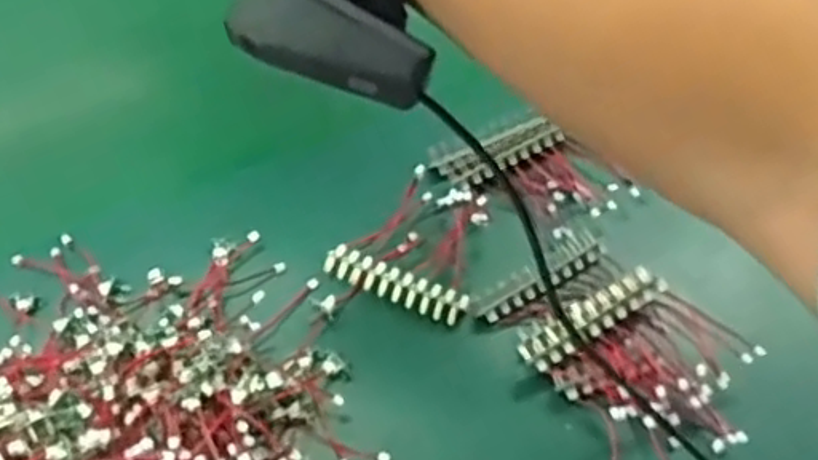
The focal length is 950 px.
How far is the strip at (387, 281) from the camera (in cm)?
46.9
